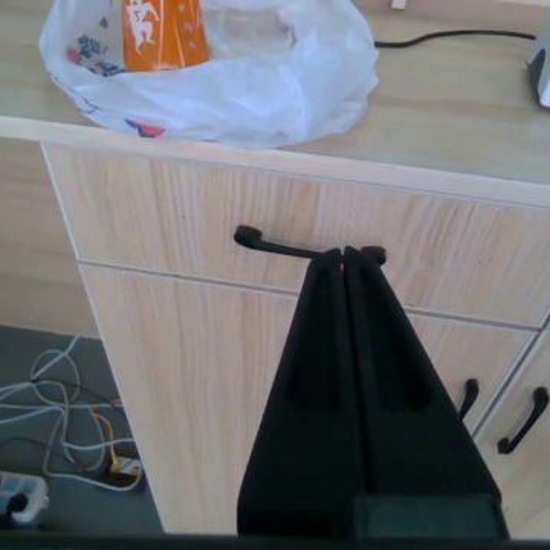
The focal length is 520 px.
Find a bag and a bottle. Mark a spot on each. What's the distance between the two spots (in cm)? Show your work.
Bag: at (278, 92), depth ≈ 31.5 cm
Bottle: at (165, 43), depth ≈ 38.7 cm
Difference in the image plane ≈ 11.1 cm
Depth difference = 38.7 - 31.5 = 7.2 cm
Total distance = √(difference in the image plane² + depth difference²) = √(11.1² + 7.2²) = 13.2 cm
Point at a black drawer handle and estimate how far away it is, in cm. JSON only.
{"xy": [509, 443], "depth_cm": 60.7}
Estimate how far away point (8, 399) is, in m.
1.264
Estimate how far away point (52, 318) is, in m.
1.356
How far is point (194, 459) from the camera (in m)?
0.759
